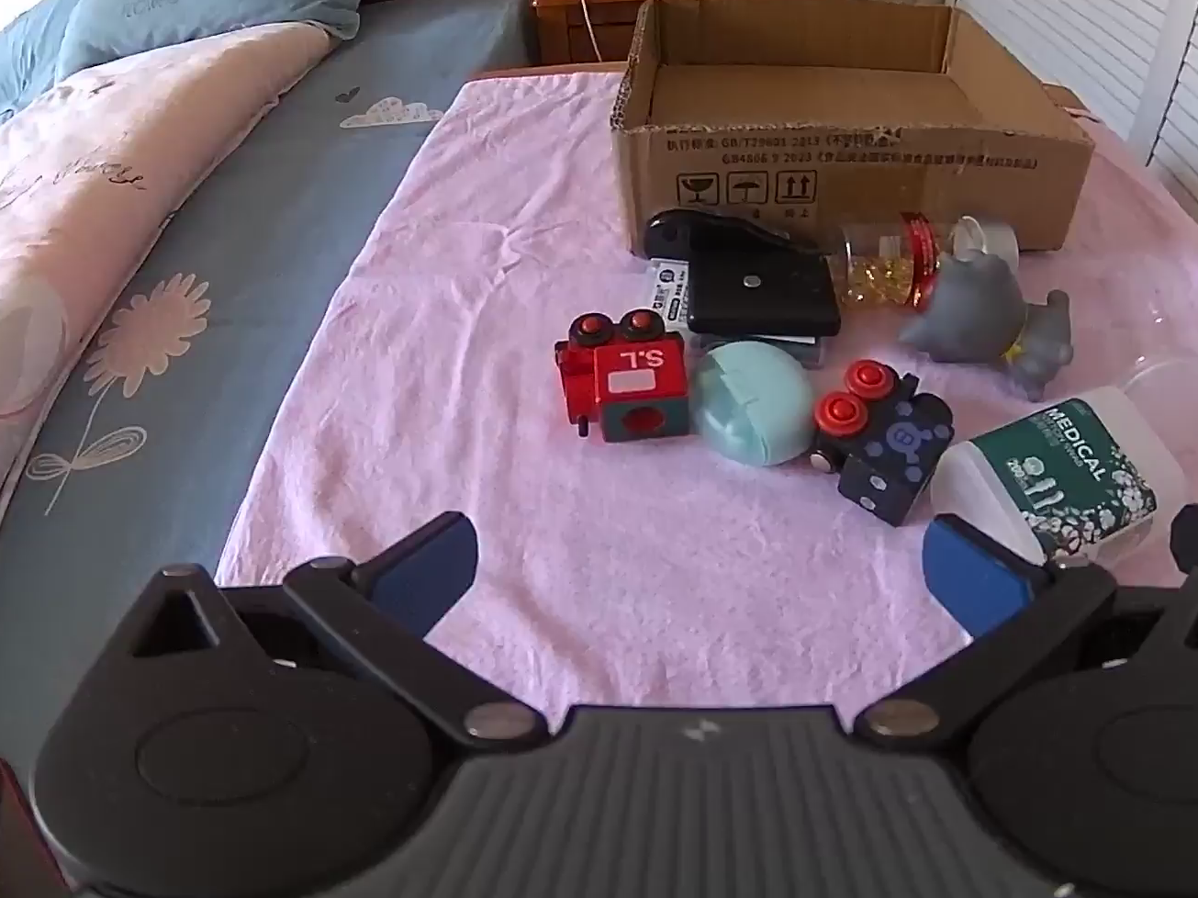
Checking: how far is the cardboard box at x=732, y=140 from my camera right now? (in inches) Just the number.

12.1

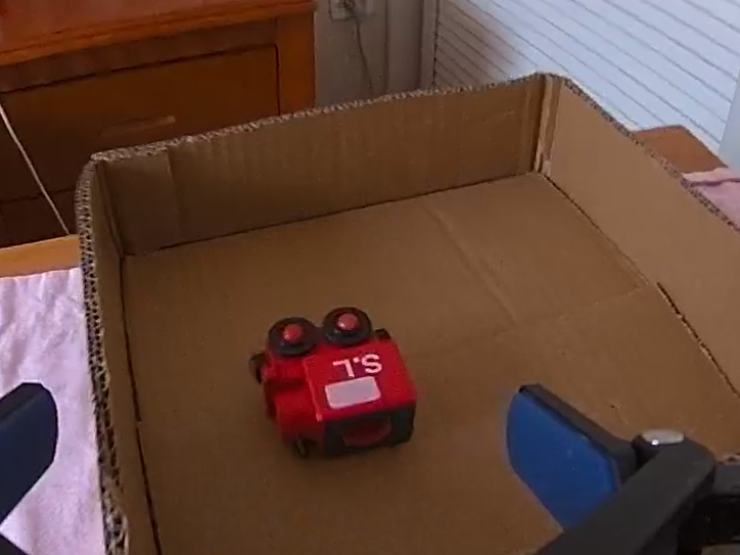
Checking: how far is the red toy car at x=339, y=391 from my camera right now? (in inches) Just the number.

10.3

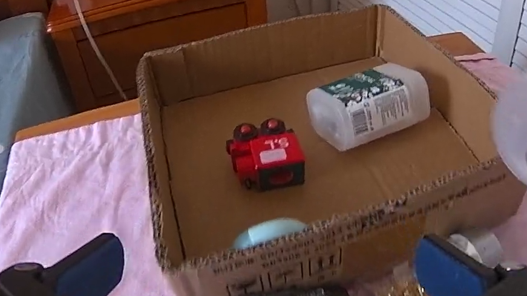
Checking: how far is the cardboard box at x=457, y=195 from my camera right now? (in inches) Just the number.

10.0

